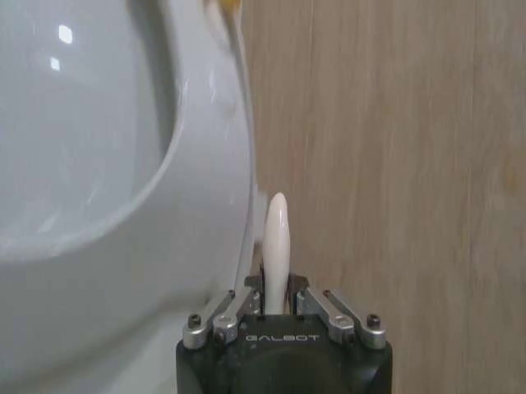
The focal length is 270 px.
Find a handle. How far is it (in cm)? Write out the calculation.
Pixel: (278, 237)
Edges: (262, 253), (290, 253)
Size in pixels = 290 - 262 = 28 px
True size ≈ 2.2 cm
Depth = focal length × true size / size in pixels = 270 × 2.2 / 28 = 21.2 cm
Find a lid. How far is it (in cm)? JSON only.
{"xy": [123, 165], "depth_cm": 24.8}
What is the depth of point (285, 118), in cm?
64.5
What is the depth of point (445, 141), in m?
0.426
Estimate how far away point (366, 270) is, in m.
0.483
